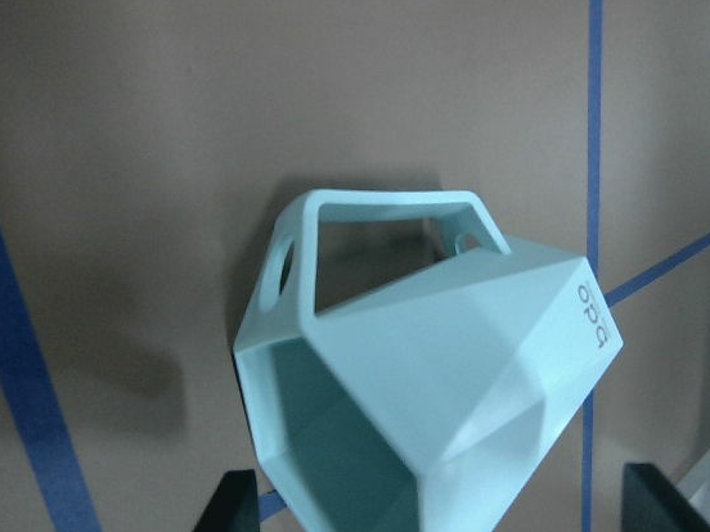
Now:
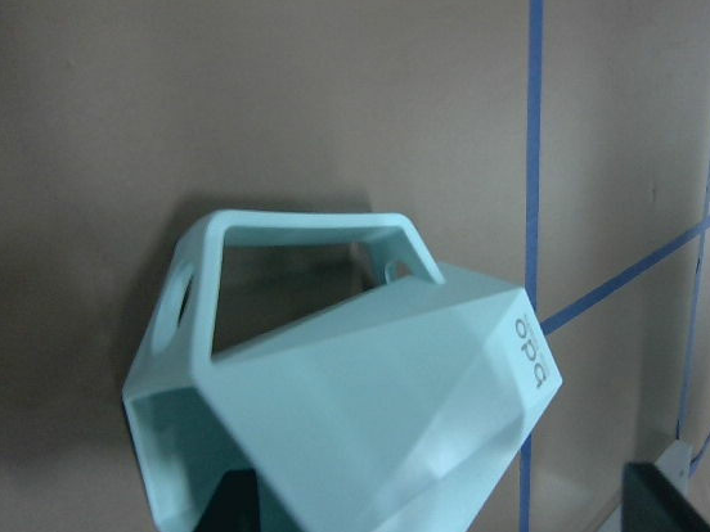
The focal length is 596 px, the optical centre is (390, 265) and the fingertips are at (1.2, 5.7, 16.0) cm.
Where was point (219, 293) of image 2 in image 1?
[317, 260]
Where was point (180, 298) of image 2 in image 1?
[280, 267]
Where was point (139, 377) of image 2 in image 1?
[249, 334]
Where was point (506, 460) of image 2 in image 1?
[568, 414]
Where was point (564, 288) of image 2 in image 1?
[626, 262]
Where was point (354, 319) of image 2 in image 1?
[431, 284]
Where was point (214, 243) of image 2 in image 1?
[311, 218]
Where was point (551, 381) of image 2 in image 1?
[612, 342]
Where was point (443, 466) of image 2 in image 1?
[512, 411]
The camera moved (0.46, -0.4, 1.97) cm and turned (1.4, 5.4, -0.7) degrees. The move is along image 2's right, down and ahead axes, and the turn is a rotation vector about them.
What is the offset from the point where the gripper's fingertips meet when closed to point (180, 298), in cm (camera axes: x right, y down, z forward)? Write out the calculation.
Match in image 1: (280, 267)
Lens distortion: small
Without the rotation = (280, 267) rotated by (-1.4, -5.4, 0.7) degrees = (221, 280)
Disparity in x = 221 - 180 = 41 px
Pixels from centre = 221 - 390 = -169 px
Depth = (focal length · move right - pixels from centre · move ahead) / disparity = (596 · 0.46 - (-169) · 1.97) / 41 = (274.16 - (-332.93)) / 41 = 607.09 / 41 = 14.8 cm
Right of the camera = (x - centre x) · depth / focal length = (180 - 390) · 14.8 / 596 = -5.2 cm
Down from the camera = (y - centre y) · depth / focal length = (298 - 265) · 14.8 / 596 = 0.8 cm
From the fingertips = (right, down, depth) - fingertips = (-5.2, 0.8, 14.8) - (1.2, 5.7, 16.0) = (-6.4, -4.9, -1.2) cm
Between the fingers? no
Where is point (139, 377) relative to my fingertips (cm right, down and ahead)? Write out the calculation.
Match in image 1: (249, 334)
Lens distortion: small
Without the rotation = (249, 334) rotated by (-1.4, -5.4, 0.7) degrees = (187, 349)
Disparity in x = 187 - 139 = 48 px
Pixels from centre = 187 - 390 = -203 px
Depth = (focal length · move right - pixels from centre · move ahead) / disparity = (596 · 0.46 - (-203) · 1.97) / 48 = (274.16 - (-399.91)) / 48 = 674.07 / 48 = 14.0 cm
Right of the camera = (x - centre x) · depth / focal length = (139 - 390) · 14.0 / 596 = -5.9 cm
Down from the camera = (y - centre y) · depth / focal length = (377 - 265) · 14.0 / 596 = 2.6 cm
From the fingertips = (right, down, depth) - fingertips = (-5.9, 2.6, 14.0) - (1.2, 5.7, 16.0) = (-7.1, -3.1, -2.0) cm
Between the fingers? no
